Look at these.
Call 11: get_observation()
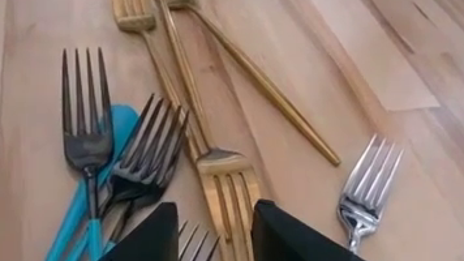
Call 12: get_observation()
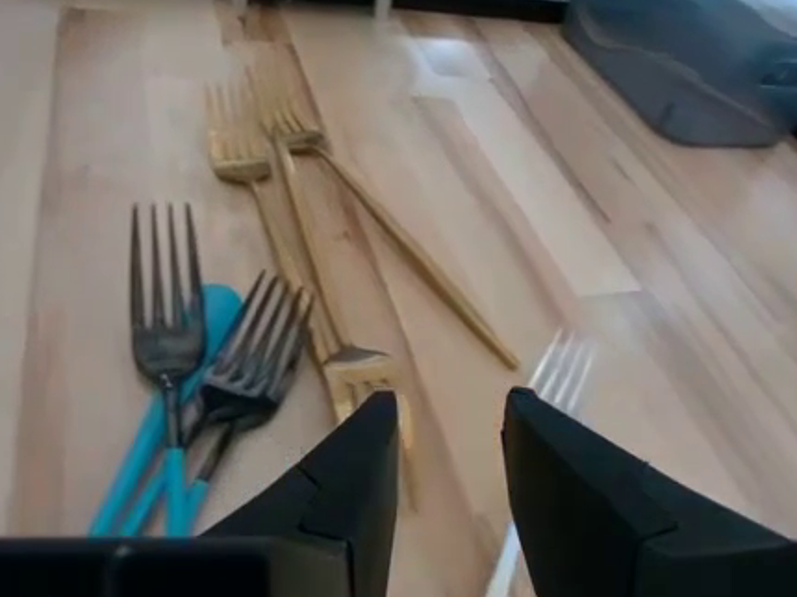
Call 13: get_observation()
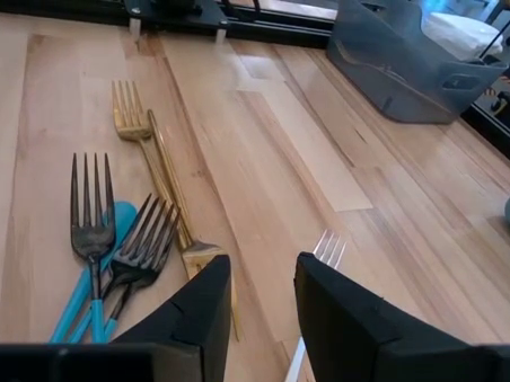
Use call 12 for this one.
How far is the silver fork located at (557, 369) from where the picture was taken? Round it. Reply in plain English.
About 0.25 m from the camera.
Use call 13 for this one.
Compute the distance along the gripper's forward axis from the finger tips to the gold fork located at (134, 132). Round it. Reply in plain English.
About 0.20 m.
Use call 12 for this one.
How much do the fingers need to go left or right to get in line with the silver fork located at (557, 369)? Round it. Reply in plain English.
Close to 0.06 m right.
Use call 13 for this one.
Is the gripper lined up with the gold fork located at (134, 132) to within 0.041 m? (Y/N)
N
